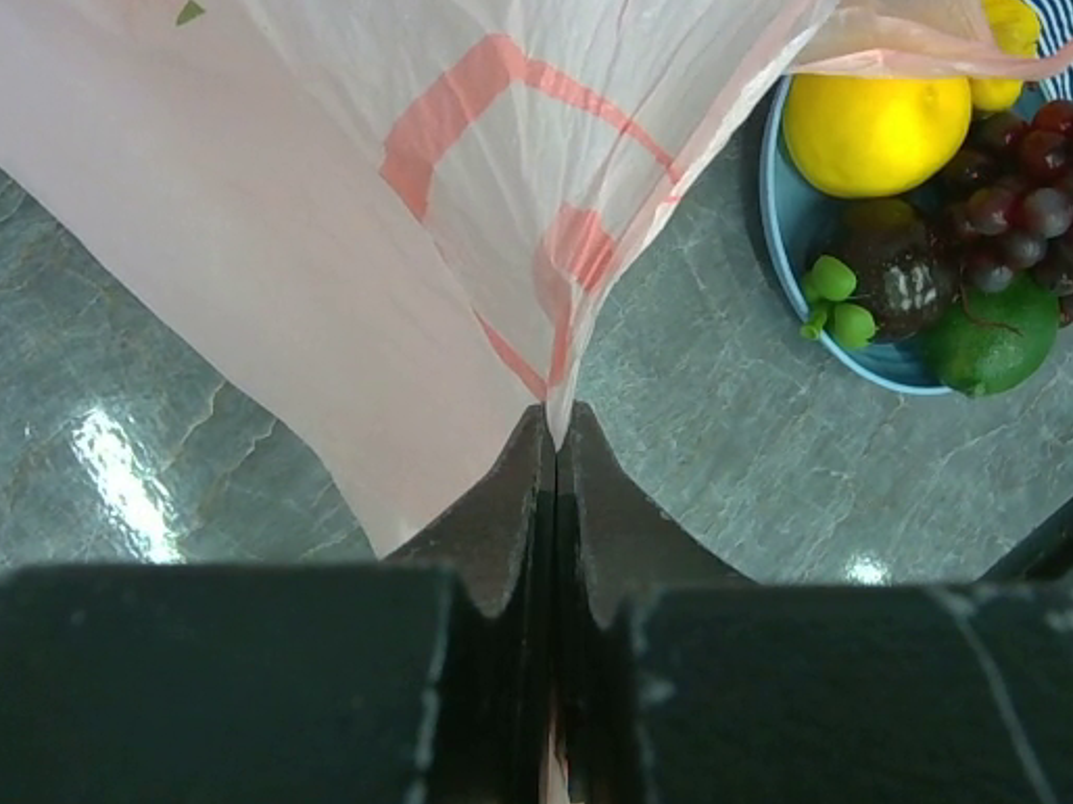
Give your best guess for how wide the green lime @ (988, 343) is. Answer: About 6 cm, judging by the image.
